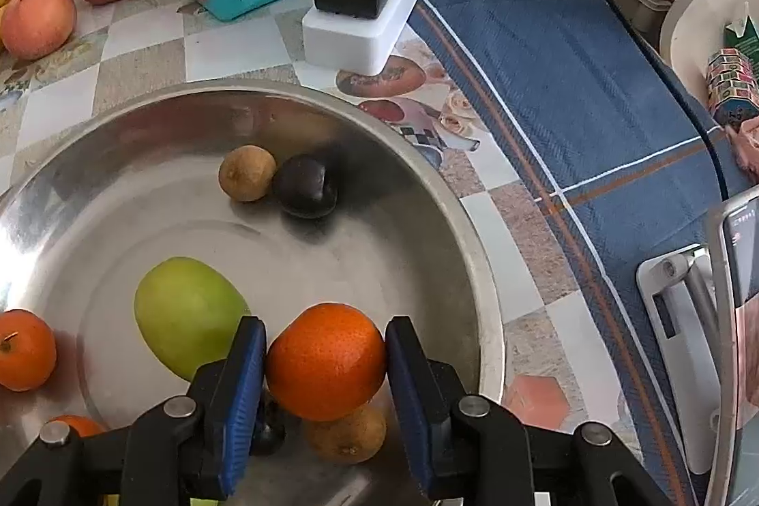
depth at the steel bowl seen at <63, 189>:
7.3 in.
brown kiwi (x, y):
<245, 174>
